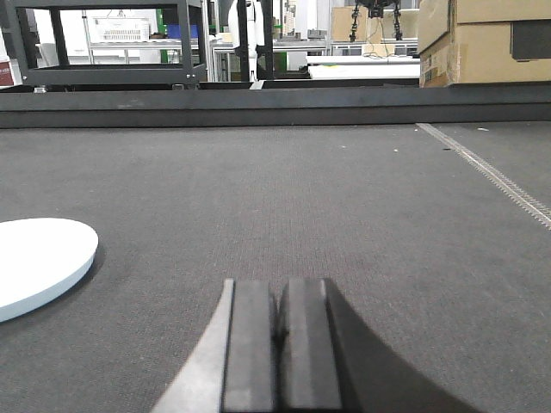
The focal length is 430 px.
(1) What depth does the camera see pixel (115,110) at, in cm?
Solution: 96.1
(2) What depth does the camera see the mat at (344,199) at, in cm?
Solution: 56.9
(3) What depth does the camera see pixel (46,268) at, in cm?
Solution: 40.0
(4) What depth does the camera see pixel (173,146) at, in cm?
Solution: 81.1
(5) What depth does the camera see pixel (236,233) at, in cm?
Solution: 48.3
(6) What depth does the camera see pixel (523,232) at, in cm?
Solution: 47.1
